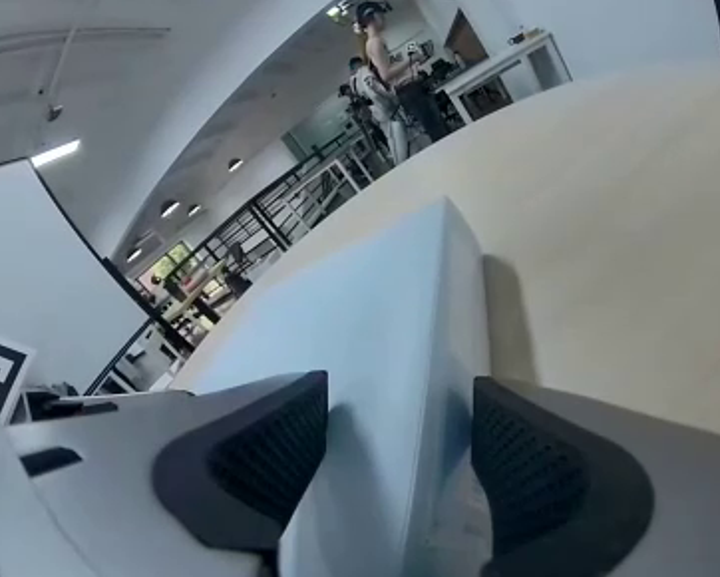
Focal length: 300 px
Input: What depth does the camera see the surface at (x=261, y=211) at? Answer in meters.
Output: 4.084 meters.
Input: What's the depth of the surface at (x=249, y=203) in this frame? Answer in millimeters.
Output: 4012 millimeters.
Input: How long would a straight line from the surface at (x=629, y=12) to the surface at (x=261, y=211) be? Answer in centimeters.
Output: 428.8 centimeters.
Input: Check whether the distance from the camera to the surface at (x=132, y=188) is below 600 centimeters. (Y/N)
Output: Y.
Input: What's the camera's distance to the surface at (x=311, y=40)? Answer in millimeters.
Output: 3601 millimeters.
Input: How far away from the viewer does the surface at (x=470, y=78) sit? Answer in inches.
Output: 61.5 inches.
